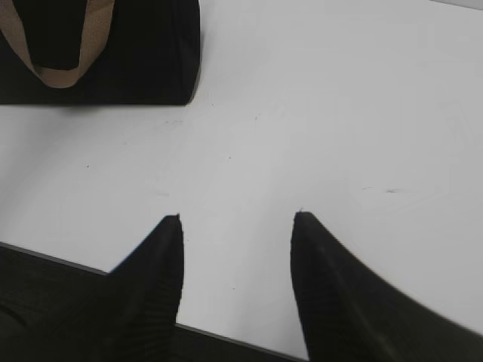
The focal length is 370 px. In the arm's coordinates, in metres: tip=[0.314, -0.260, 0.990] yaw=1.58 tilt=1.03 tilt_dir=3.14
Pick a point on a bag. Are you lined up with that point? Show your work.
Bag: at (143, 52)
Where the gripper would land, going straight down: (232, 353)
Offset right in the picture ~ -0.092 m
Offset up in the picture ~ 0.278 m
Picture right, in the arm's axes = (cos(yaw), sin(yaw)) = (cos(1.58), sin(1.58)) = (-0.009, 1.000)
Picture up, in the arm's axes = (-sin(yaw), cos(yaw)) = (-1.000, -0.009)
Move = offset right * picture right + offset up * picture up = -0.092 * (-0.009, 1.000) + 0.278 * (-1.000, -0.009) = (-0.277, -0.095) m
Target = tip + move = (0.314, -0.260) + (-0.277, -0.095) = (0.037, -0.355) m
Length of the move = sqrt((-0.277)**2 + (-0.095)**2) = 0.293 m
Lined up (within 0.02 m)? 0.293 >= 0.02, so no
